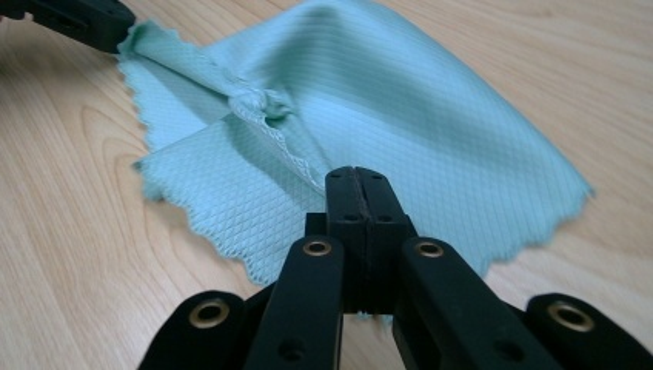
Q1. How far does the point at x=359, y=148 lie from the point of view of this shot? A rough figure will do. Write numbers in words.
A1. Fourteen centimetres

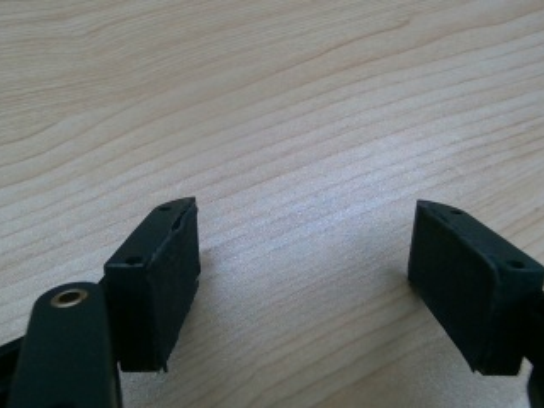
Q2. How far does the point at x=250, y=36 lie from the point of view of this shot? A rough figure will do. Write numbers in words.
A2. Sixteen centimetres

